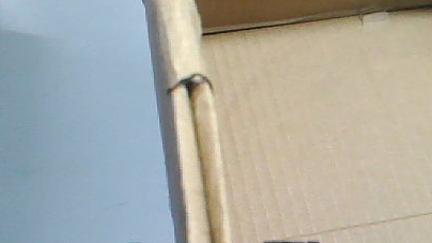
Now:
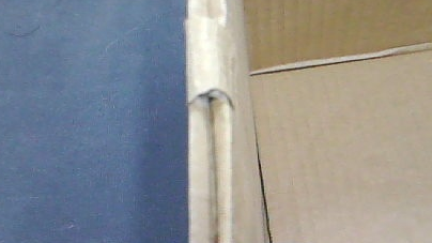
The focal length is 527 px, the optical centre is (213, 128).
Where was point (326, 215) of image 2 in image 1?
[247, 190]
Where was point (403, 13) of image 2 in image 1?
out of view
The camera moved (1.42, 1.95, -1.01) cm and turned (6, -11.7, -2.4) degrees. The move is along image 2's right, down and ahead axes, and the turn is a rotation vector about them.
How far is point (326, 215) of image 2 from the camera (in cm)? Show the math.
Same point in image 1: (247, 190)
Lens distortion: small
Corrected for the turn = (247, 190) rotated by (-6, 11.7, 2.4) degrees = (356, 254)
Shift in y = 254 - 215 = 39 px
Pixels from centre = 254 - 128 = 126 px
Depth = (focal length · move down - pixels from centre · move ahead) / shift = (527 · 1.95 - 126 · (-1.01)) / 39 = (1027.65 - (-127.26)) / 39 = 1154.91 / 39 = 29.6 cm
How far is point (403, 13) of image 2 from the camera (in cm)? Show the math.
Same point in image 1: out of view, so can't triangulate
Estimated depth ≈ 32.0 cm
